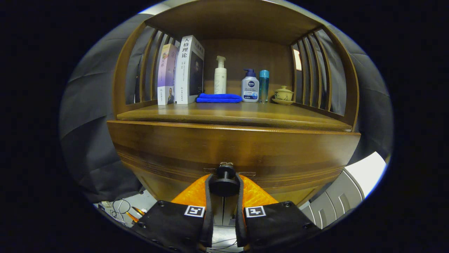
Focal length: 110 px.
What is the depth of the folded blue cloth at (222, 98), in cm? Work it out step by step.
Actual size ≈ 13.3 cm
Opposite edges: (196, 98), (241, 98)
Size in pixels = 241 − 196 = 45 px
Distance from the camera = focal length × actual size ÷ size in pixels = 110 × 13.3 ÷ 45 = 32.5 cm
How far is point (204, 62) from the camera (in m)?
0.421
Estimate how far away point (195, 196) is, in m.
0.088
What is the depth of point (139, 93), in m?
0.249
